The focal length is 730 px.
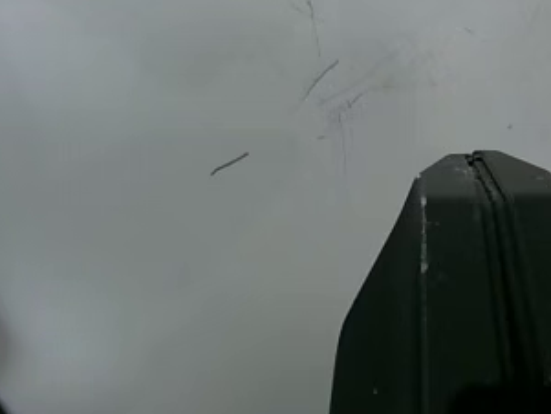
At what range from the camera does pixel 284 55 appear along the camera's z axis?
119 millimetres

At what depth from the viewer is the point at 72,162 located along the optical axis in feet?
0.337

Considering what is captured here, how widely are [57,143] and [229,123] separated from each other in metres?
0.026

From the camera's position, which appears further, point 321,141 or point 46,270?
point 321,141

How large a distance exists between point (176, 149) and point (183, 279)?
0.019 m

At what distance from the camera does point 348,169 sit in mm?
129

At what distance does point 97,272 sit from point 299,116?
4.0 centimetres

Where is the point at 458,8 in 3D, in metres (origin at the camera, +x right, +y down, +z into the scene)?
(0.037, -0.040, 0.140)

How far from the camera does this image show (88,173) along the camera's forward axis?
0.341ft

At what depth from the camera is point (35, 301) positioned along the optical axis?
10.3cm

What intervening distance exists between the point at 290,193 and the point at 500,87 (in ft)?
0.196

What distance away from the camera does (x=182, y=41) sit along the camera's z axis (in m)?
0.108

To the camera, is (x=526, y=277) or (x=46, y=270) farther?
(x=46, y=270)

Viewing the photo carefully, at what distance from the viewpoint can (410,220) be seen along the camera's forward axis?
7.6cm

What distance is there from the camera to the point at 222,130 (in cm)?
11.4

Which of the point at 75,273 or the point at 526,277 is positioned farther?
the point at 75,273

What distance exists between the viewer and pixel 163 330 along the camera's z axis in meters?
0.112

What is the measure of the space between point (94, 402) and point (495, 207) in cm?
6.5

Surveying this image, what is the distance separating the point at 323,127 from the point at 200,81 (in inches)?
0.97

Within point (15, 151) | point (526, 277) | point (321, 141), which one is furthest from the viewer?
point (321, 141)

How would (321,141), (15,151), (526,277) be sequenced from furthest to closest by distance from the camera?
(321,141) > (15,151) > (526,277)

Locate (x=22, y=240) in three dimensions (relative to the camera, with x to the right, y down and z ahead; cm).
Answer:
(-3.2, 0.4, 10.1)

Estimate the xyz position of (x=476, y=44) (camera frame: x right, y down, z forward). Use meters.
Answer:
(0.042, -0.034, 0.145)
